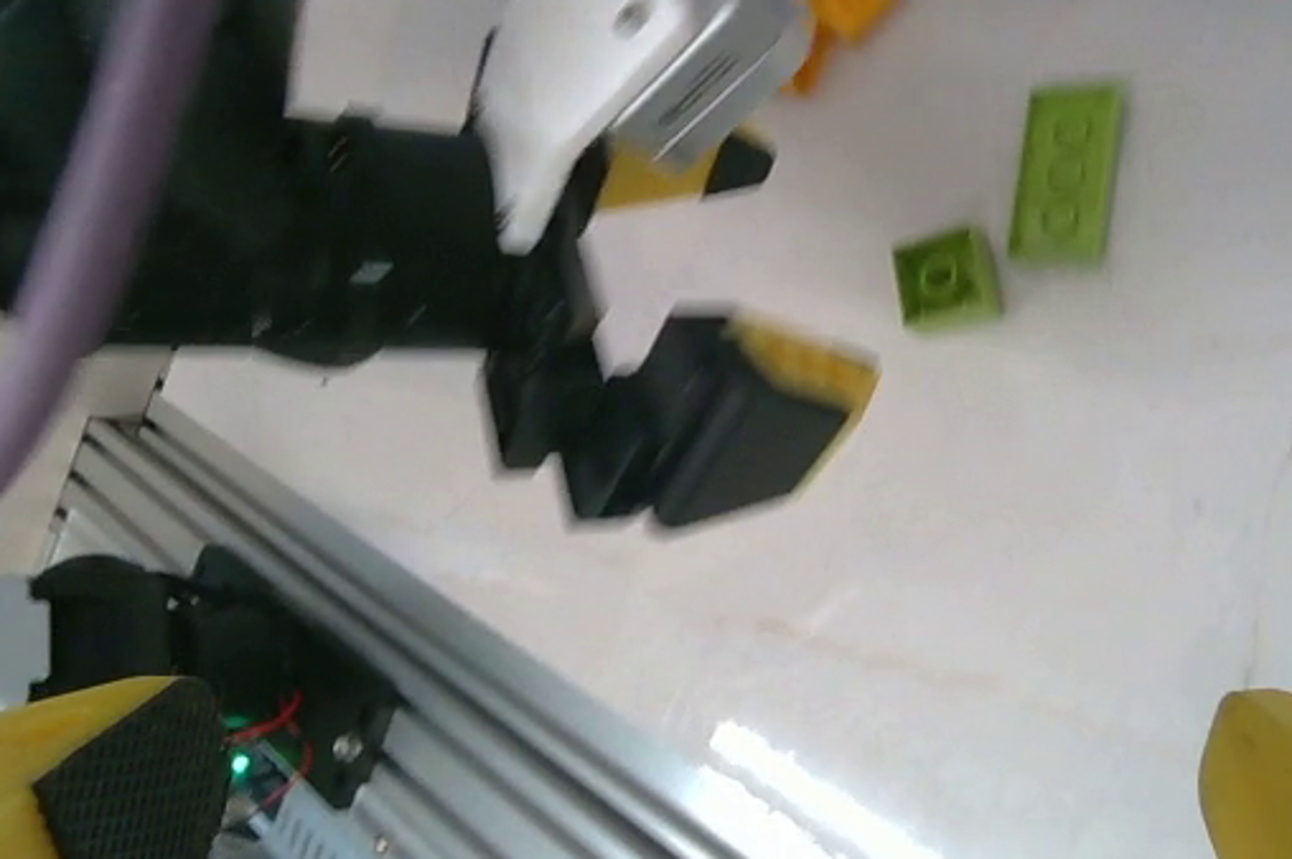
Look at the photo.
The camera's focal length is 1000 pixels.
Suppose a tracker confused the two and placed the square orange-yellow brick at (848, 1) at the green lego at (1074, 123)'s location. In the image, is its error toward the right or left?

right

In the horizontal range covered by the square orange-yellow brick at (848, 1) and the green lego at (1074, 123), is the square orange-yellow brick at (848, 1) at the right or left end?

left

